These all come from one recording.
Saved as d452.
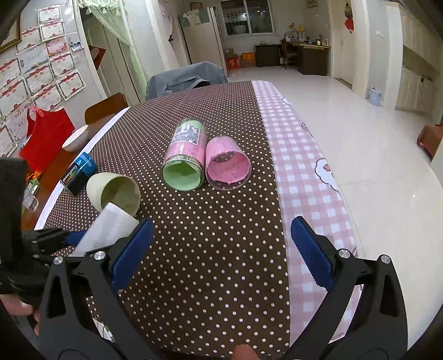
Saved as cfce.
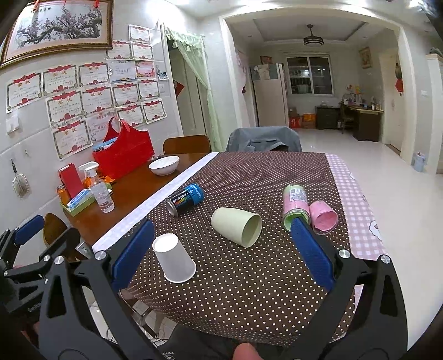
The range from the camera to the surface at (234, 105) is 94 inches.
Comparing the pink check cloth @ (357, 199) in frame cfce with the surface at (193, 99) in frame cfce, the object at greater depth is the surface at (193, 99) in frame cfce.
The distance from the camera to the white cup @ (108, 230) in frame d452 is 6 inches.
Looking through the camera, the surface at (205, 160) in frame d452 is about 10 inches away.
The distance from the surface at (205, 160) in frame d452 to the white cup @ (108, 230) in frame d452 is 7 inches.
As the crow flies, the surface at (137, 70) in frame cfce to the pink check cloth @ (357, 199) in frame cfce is 66 inches.
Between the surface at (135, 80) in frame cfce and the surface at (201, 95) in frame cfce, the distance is 53 inches.
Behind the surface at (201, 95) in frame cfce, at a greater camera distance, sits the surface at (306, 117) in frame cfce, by 61 inches.
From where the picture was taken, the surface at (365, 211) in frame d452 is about 33 inches away.
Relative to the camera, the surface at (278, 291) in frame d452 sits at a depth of 6 inches.
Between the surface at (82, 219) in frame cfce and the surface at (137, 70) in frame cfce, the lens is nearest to the surface at (82, 219) in frame cfce.
